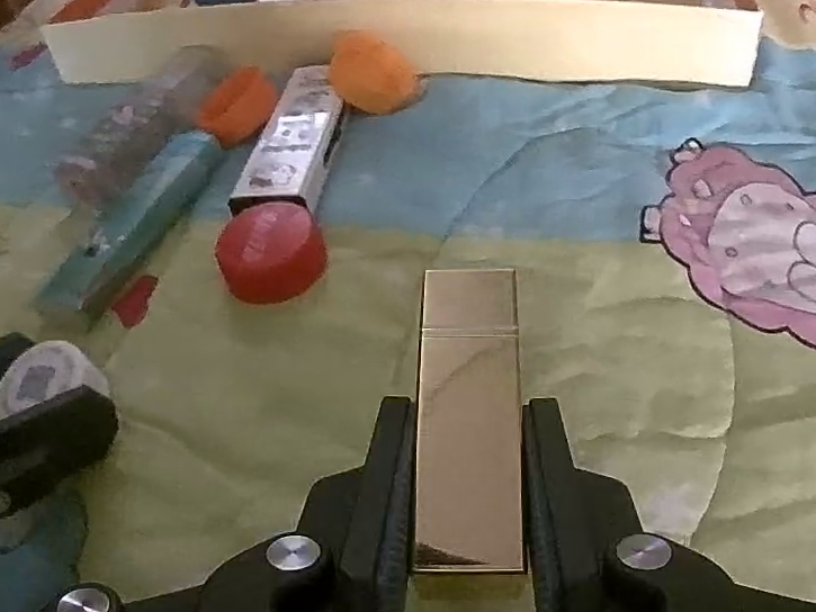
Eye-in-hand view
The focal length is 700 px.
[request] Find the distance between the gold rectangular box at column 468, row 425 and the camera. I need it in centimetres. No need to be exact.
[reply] 11
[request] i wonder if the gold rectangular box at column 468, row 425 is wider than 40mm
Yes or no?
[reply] No.
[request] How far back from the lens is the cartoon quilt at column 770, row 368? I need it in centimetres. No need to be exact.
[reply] 16
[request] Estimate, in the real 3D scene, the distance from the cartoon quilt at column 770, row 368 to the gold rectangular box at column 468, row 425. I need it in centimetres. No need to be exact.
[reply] 9
